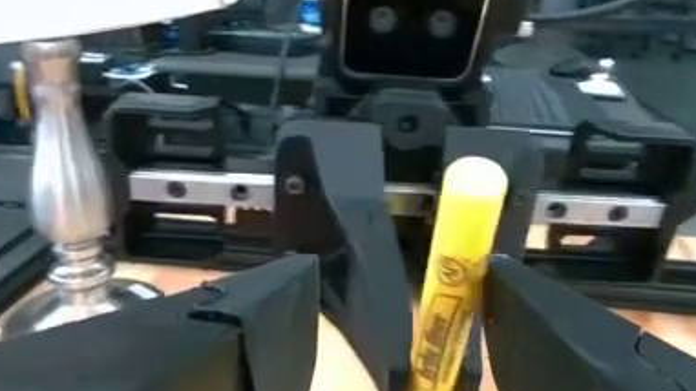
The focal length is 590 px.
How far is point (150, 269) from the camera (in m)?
0.596
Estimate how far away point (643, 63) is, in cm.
325.4
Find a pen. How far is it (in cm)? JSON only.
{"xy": [444, 284], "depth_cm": 10.0}
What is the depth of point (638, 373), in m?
0.064
